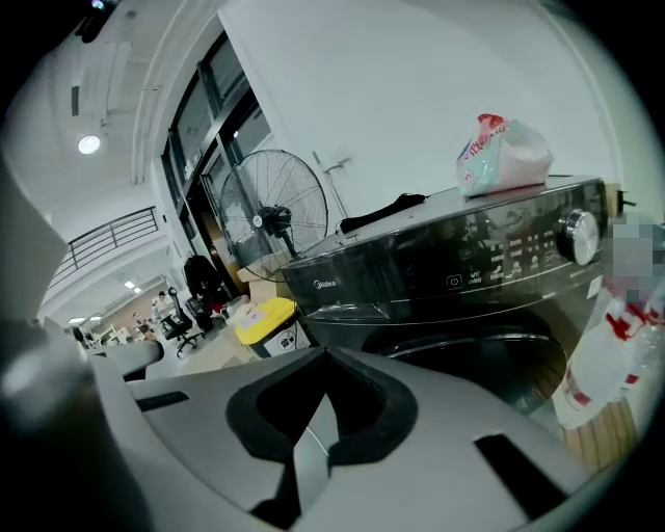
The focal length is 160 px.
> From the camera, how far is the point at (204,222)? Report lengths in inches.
The camera is 97.2in from the point at (204,222).
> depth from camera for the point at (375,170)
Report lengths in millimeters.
I'd estimate 762mm.
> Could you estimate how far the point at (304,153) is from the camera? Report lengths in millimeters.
I'd say 869mm.
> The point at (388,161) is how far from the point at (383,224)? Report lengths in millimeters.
Roughly 710mm.
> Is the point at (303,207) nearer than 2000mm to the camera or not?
Yep
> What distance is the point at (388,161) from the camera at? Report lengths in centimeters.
Maybe 71.2cm.
